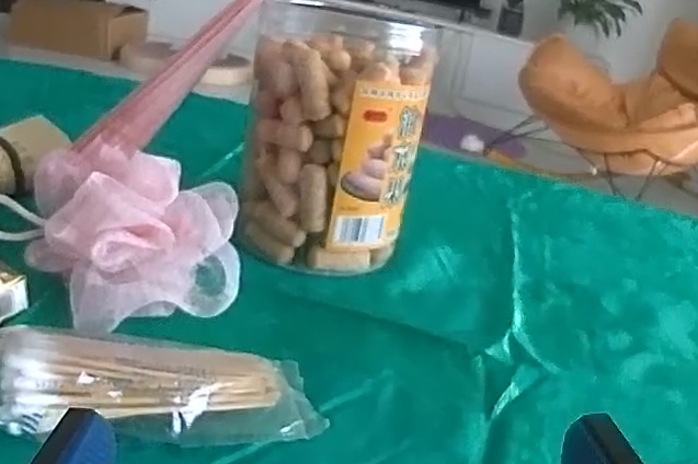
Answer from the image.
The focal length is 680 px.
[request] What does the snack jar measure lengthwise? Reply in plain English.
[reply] About 0.152m, I think.
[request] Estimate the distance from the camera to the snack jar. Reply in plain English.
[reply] Its depth is about 0.357m.
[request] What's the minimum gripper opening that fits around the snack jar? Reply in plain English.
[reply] Around 0.096m, I'd say.
